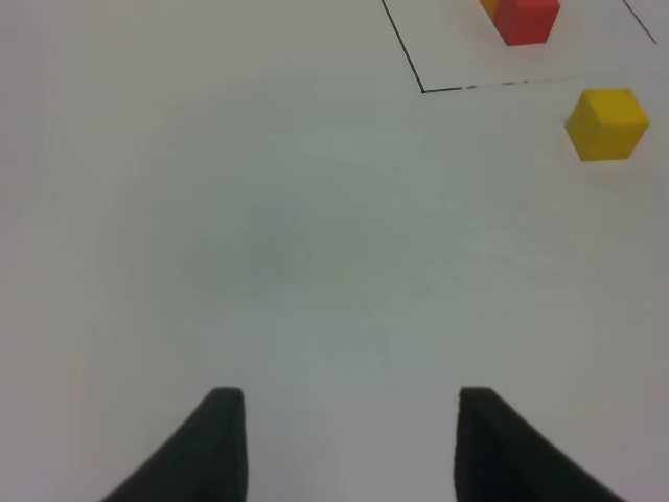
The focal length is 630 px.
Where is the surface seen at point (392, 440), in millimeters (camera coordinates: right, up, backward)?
(29, -102, -348)

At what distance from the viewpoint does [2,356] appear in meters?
0.360

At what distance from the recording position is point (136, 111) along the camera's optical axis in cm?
49.9

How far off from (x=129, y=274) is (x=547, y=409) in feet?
0.872

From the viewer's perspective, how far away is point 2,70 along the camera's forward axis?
0.519 metres

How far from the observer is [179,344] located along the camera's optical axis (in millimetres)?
374

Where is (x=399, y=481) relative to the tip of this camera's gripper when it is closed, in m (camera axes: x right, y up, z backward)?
(0.028, -0.089, -0.211)

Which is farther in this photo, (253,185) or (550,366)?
(253,185)

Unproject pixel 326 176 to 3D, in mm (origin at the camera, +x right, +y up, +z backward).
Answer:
(-10, 59, -471)

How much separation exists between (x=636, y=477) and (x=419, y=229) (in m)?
0.199

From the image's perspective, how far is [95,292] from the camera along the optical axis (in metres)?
0.392

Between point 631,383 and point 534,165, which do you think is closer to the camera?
point 631,383

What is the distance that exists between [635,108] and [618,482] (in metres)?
0.284

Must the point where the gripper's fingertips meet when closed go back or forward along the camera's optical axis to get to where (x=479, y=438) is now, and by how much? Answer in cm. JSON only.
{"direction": "back", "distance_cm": 1.7}

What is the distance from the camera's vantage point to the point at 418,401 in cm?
36.3

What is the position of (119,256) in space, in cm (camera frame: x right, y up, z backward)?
(-14.2, -0.1, -41.0)

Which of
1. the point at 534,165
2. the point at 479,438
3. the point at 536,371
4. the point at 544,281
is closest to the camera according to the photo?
the point at 479,438

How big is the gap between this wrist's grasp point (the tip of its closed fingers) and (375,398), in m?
0.245

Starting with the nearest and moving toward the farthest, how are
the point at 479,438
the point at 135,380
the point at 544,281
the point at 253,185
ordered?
the point at 479,438 < the point at 135,380 < the point at 544,281 < the point at 253,185

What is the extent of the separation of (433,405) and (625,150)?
272 mm

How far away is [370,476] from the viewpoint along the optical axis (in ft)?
1.099

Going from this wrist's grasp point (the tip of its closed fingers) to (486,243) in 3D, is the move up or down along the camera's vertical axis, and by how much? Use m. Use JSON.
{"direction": "up", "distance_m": 0.038}

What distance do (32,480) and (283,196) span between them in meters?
0.235

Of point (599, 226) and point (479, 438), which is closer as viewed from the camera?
point (479, 438)

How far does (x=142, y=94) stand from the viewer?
512 mm

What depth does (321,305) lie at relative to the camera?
399mm

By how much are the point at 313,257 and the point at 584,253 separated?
189 mm
